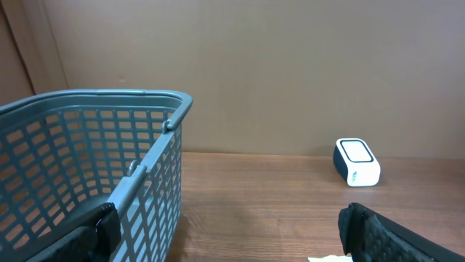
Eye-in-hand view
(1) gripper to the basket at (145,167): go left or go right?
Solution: Left
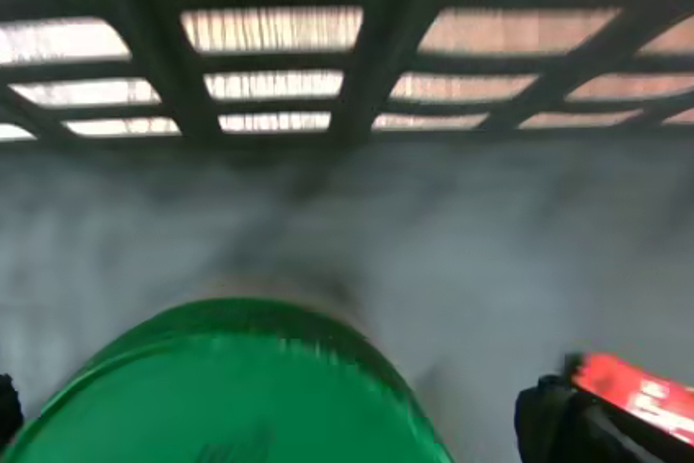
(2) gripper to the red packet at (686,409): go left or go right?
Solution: Right
